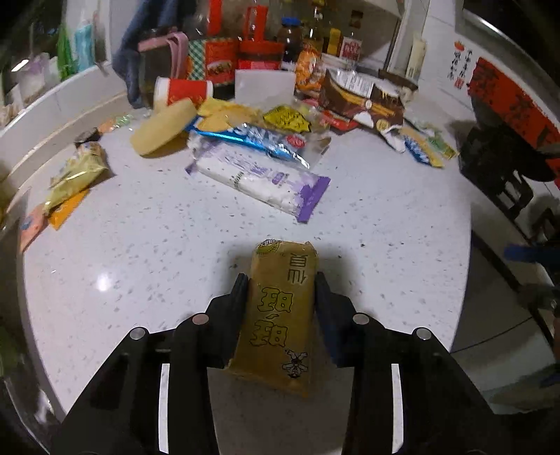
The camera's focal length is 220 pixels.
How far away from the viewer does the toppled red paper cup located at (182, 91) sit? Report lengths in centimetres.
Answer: About 22.3cm.
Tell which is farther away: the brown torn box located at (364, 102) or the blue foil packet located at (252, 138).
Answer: Probably the brown torn box.
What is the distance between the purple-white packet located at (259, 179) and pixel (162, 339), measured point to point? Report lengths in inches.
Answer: It comes to 5.7in.
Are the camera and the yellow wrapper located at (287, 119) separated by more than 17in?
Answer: no
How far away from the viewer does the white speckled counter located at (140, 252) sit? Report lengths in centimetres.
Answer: 13.9cm from the camera.
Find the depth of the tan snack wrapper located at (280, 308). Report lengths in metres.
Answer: Roughly 0.104m from the viewpoint.
